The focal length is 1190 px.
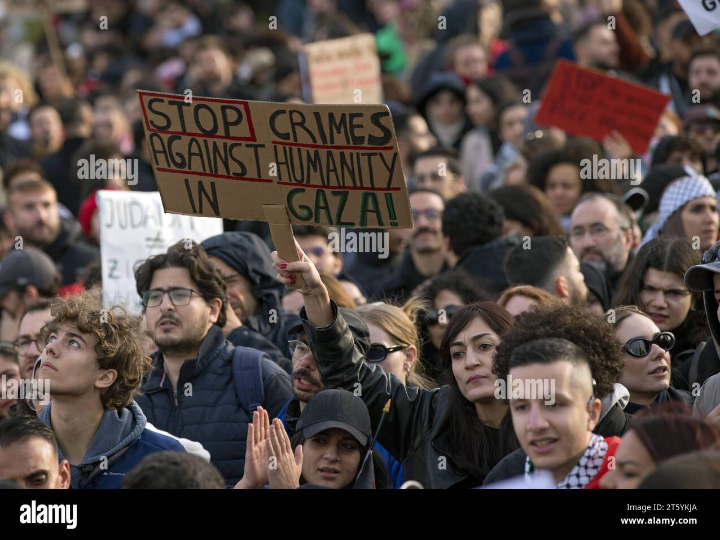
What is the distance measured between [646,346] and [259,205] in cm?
189

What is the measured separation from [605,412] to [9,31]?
15.7 m

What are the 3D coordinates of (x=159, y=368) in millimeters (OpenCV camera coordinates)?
(-1072, 525, 6362)

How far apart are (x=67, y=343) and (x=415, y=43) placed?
993cm

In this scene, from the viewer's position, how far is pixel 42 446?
4.81 m

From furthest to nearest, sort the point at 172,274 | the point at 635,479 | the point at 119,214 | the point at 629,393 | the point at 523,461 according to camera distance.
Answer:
the point at 119,214
the point at 172,274
the point at 629,393
the point at 523,461
the point at 635,479

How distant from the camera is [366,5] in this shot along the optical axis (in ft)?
54.4

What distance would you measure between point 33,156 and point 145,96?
7.99 meters

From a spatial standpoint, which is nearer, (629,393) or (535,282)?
(629,393)

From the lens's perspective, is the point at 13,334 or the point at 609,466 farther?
the point at 13,334

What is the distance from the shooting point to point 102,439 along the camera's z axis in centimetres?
537

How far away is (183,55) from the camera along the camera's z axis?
622 inches

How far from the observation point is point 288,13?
17.8 meters

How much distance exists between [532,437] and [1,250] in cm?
685

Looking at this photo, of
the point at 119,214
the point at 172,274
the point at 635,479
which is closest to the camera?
the point at 635,479

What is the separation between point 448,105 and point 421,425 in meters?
7.28

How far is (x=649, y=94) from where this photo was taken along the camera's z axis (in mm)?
9113

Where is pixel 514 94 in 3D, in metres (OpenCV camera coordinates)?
(1.54, -1.75, 11.85)

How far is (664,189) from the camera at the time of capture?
26.9 ft

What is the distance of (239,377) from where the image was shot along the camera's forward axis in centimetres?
612

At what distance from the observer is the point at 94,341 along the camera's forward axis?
18.4 ft

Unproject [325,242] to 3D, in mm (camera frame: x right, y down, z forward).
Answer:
(-240, -194, 8359)

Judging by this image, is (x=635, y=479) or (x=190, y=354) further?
(x=190, y=354)
